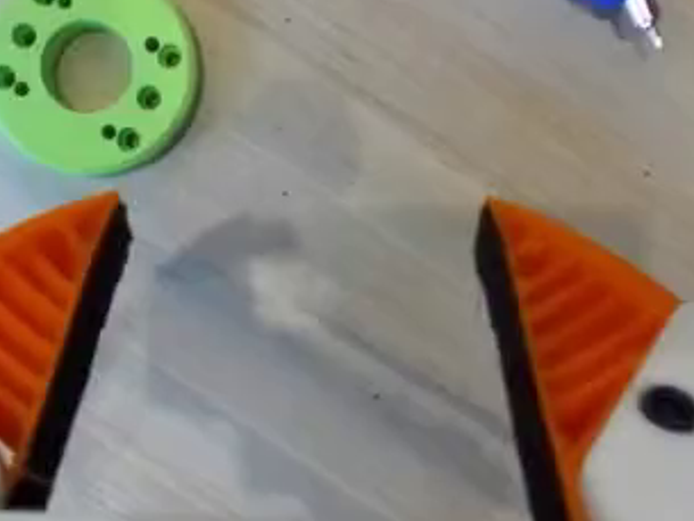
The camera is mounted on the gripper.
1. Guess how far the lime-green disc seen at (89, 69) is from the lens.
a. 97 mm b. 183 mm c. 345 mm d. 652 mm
c
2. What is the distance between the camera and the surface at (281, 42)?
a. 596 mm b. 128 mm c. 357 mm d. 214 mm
c
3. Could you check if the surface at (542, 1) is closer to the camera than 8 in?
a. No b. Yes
a
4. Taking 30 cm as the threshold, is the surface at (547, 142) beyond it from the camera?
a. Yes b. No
a
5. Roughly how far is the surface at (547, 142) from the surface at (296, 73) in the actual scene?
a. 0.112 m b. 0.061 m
a
